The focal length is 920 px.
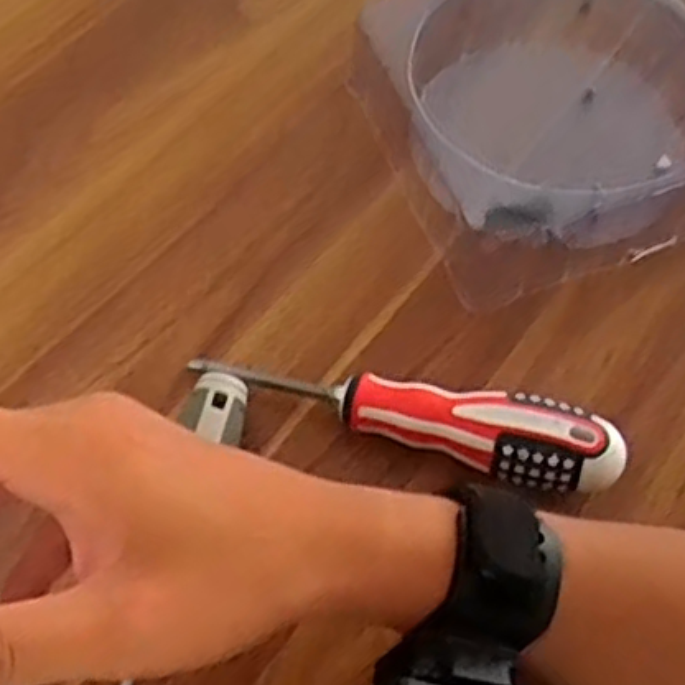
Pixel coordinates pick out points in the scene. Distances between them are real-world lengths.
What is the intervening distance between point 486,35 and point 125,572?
0.398 meters

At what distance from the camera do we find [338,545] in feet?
0.845

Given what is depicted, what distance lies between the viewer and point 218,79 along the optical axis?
0.520 metres

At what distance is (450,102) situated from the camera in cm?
51.2

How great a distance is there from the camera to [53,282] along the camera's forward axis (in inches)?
17.70

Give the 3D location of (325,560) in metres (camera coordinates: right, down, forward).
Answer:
(-0.005, 0.060, 0.255)

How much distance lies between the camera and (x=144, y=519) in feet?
0.786

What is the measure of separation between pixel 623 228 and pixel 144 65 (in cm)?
27.7

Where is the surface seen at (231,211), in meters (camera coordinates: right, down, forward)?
(-0.057, -0.067, 0.475)

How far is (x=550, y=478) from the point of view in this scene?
0.370 meters

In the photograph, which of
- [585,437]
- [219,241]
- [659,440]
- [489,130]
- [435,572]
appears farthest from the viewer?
[489,130]

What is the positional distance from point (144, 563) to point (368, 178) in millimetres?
289

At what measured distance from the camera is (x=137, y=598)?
233 millimetres

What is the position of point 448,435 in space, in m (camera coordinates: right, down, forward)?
(0.043, 0.038, 0.377)

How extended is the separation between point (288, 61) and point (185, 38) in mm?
62

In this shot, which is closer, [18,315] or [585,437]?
[585,437]

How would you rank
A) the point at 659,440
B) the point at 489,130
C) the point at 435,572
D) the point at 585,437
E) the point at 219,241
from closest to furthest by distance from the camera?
the point at 435,572
the point at 585,437
the point at 659,440
the point at 219,241
the point at 489,130

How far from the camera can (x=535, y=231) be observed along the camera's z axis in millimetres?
460

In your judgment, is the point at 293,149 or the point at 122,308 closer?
the point at 122,308

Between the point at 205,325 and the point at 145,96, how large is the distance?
15.2cm

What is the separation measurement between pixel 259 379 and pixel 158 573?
0.563 ft

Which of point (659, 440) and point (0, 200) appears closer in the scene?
point (659, 440)

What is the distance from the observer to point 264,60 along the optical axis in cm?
53.0
